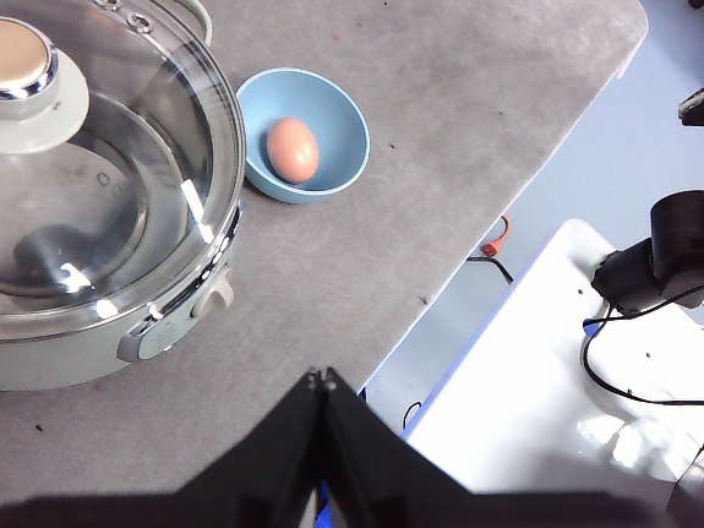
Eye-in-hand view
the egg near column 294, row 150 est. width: 4.3 cm
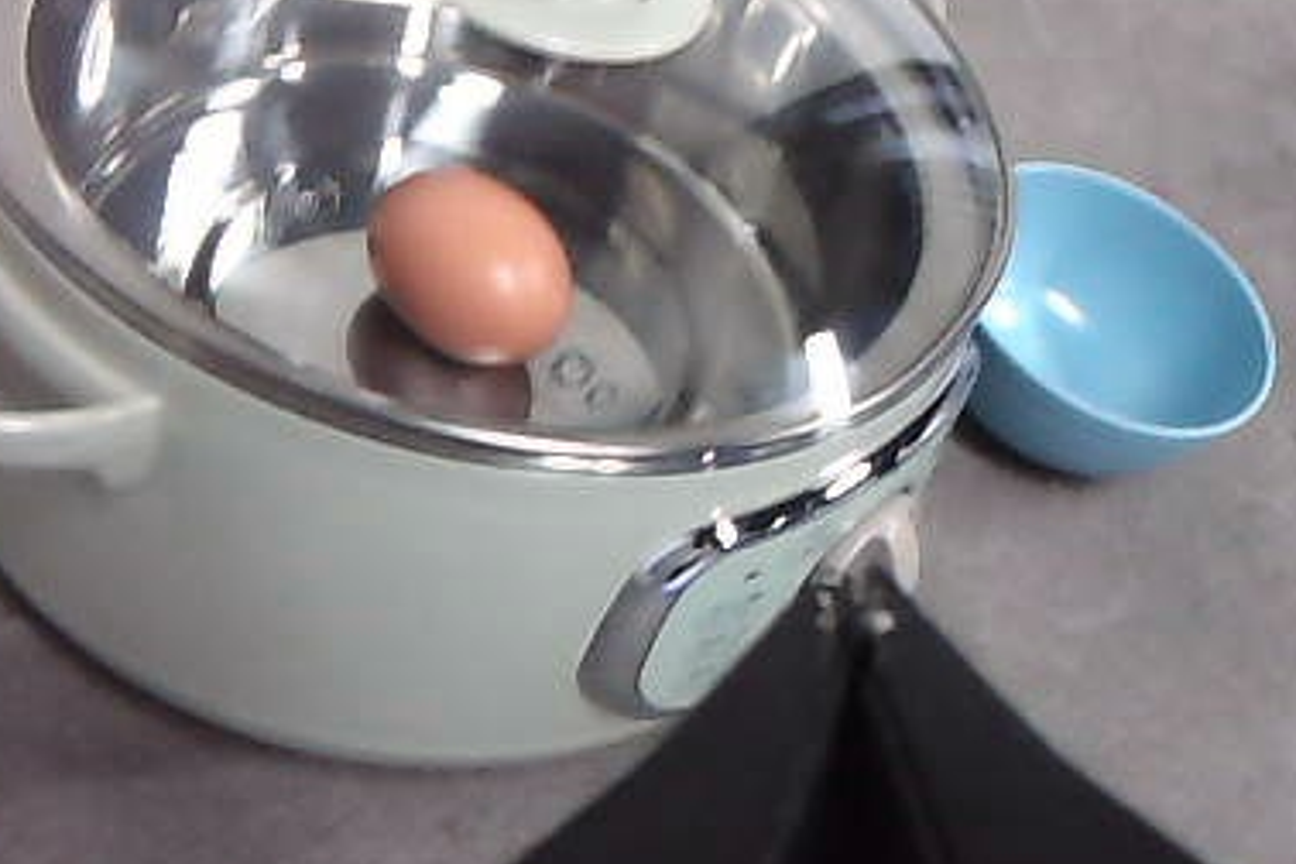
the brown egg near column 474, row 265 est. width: 5.5 cm
